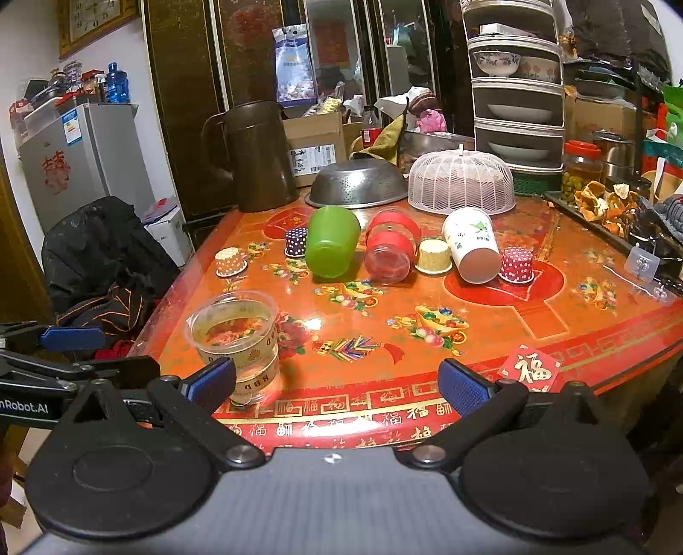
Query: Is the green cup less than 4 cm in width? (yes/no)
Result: no
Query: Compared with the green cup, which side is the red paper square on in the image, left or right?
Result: right
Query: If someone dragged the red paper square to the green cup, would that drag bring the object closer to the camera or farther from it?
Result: farther
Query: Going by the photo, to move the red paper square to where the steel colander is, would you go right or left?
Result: left
